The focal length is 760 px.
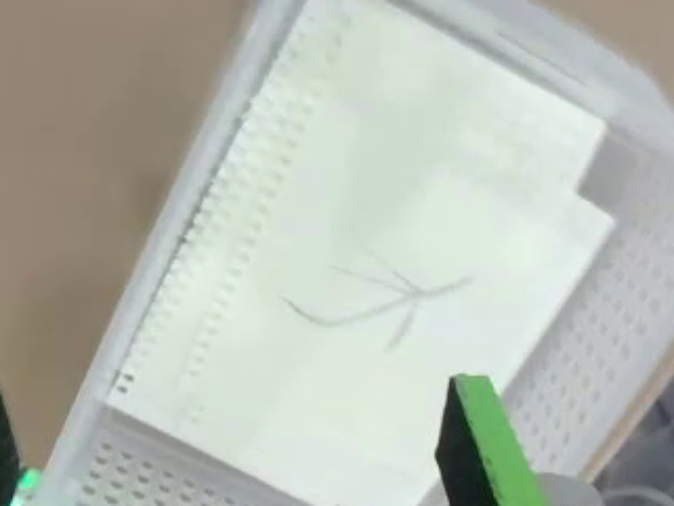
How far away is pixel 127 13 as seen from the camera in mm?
322

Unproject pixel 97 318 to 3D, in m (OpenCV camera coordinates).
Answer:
(-0.119, 0.033, 0.368)

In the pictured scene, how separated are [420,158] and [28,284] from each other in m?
0.202

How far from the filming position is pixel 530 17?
0.264 metres

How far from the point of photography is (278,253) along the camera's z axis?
35.9 centimetres

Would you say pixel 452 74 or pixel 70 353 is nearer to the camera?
pixel 452 74

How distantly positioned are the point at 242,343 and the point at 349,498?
0.110 meters

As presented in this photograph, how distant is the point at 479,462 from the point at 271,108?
24.6 cm

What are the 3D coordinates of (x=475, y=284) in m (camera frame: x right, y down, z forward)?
(0.068, 0.016, 0.370)

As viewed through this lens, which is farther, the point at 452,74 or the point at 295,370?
the point at 295,370

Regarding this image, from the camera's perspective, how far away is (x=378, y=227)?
35.8 cm

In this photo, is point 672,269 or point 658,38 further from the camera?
point 658,38

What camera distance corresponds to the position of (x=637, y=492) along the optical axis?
56.51 inches

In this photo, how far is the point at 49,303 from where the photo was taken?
0.364m

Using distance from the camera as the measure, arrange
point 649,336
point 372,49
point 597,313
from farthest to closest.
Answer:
point 597,313, point 372,49, point 649,336

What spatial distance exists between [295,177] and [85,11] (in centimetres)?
12.3

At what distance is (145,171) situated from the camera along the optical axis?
34.6 centimetres

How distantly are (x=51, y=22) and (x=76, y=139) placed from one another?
57 millimetres

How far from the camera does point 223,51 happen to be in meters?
0.330

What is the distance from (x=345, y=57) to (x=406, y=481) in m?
0.226

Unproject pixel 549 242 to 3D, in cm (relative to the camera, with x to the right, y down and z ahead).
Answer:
(10.4, -0.5, 36.6)

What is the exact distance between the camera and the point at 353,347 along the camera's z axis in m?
0.376

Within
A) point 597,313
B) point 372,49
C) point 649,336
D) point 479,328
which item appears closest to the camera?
point 649,336
